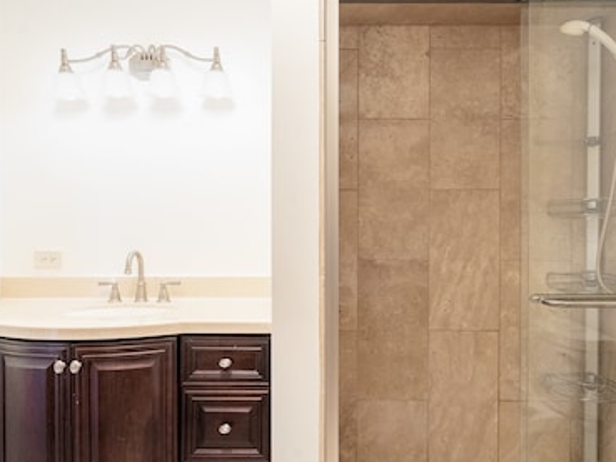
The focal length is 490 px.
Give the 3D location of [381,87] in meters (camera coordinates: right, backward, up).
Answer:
(0.34, -2.23, 0.65)

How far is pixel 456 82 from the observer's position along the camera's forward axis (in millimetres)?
2208

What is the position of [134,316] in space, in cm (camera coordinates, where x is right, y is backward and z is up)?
(-70, -205, -35)

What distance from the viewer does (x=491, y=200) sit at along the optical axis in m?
2.20

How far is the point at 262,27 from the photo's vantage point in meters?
2.29

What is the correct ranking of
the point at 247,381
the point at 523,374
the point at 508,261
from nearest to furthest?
1. the point at 523,374
2. the point at 247,381
3. the point at 508,261

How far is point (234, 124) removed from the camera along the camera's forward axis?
7.51 ft

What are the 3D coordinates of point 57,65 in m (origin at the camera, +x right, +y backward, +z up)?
(-1.13, -2.35, 0.75)

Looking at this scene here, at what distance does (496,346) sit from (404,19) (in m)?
1.51

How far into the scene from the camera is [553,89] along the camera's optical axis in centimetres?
139

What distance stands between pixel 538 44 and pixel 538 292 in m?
0.72

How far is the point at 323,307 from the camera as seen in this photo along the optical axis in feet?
4.23

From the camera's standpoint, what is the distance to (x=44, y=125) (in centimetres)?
234

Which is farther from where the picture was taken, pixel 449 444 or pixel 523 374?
pixel 449 444

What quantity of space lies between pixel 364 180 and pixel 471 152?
1.65 ft

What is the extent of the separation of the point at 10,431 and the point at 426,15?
220 cm

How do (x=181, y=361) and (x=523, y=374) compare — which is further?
(x=181, y=361)

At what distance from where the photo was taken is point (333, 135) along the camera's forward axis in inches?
52.4

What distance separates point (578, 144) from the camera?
1.40m

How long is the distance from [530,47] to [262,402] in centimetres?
143

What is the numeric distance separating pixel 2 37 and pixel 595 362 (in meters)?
2.74

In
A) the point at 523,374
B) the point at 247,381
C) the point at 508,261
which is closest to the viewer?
the point at 523,374
